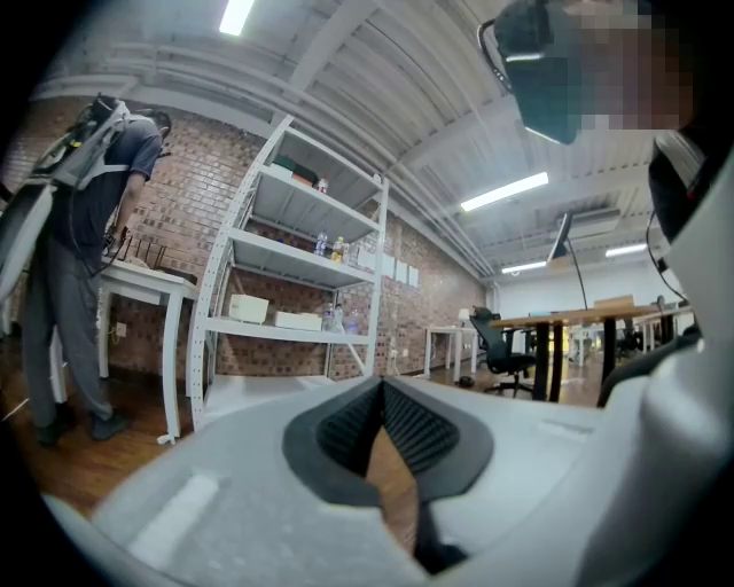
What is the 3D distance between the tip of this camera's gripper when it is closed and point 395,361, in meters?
2.15

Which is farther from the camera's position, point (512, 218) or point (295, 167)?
point (512, 218)

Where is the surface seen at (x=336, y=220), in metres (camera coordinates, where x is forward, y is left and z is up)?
(1.253, 0.254, 0.539)

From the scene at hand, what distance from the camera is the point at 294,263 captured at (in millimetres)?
1051

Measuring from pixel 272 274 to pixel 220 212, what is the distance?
2.229 feet

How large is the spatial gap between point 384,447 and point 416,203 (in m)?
2.75

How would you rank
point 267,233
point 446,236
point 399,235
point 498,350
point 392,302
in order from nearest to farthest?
point 267,233, point 498,350, point 392,302, point 399,235, point 446,236

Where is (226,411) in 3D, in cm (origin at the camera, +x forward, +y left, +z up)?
(56.7, 66.5, -55.8)

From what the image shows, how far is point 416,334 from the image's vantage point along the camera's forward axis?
7.916 feet

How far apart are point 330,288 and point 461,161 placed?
237.4 centimetres

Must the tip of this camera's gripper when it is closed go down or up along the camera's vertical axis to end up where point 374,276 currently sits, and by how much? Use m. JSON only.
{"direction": "up", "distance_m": 0.153}

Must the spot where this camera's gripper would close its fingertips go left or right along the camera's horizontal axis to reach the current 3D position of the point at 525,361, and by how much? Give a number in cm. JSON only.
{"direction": "right", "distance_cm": 157.1}

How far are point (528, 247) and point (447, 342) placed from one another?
10.082 feet

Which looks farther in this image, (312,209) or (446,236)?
(446,236)

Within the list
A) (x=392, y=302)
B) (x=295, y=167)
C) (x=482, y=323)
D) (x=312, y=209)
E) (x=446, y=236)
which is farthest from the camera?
(x=446, y=236)

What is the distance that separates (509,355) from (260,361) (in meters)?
2.27

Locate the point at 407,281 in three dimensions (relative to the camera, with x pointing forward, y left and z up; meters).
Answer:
(2.390, -0.530, 0.136)

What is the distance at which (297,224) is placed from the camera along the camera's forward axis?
4.316 feet

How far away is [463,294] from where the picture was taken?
3694mm

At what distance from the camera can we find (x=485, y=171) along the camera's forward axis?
1891 mm

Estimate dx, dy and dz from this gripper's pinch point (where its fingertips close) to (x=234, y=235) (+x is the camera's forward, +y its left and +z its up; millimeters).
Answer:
(546, 629, 309)

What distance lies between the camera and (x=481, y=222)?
110.40 inches

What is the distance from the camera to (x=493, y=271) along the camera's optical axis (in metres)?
4.39

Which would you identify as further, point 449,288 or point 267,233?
point 449,288

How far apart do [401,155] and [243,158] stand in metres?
1.90

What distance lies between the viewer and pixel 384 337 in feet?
6.58

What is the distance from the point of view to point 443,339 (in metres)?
2.83
